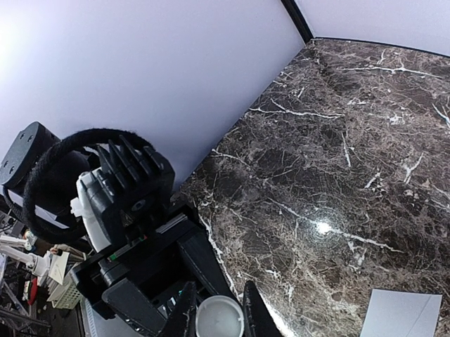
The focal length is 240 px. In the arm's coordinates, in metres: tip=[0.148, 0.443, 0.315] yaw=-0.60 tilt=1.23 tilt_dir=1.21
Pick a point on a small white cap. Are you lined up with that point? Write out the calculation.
Small white cap: at (219, 319)
Spot straight below the gripper: (335, 313)
Error right in the picture: about 0.012 m, ignoring height (the point only appears left of the landing spot because of the viewpoint)
Error up in the picture: about -0.015 m
Picture right, in the arm's axes = (cos(yaw), sin(yaw)) = (cos(-0.60), sin(-0.60)) = (0.825, -0.565)
Picture up, in the arm's axes = (-sin(yaw), cos(yaw)) = (0.565, 0.825)
Move = error right * picture right + error up * picture up = 0.012 * (0.825, -0.565) + (-0.015) * (0.565, 0.825) = (0.001, -0.019) m
Target = tip + move = (0.148, 0.443) + (0.001, -0.019) = (0.149, 0.424) m
Distance to move = sqrt(0.001^2 + (-0.019)^2) = 0.019 m
Lined up (within 0.02 m)? 0.019 < 0.02, so yes
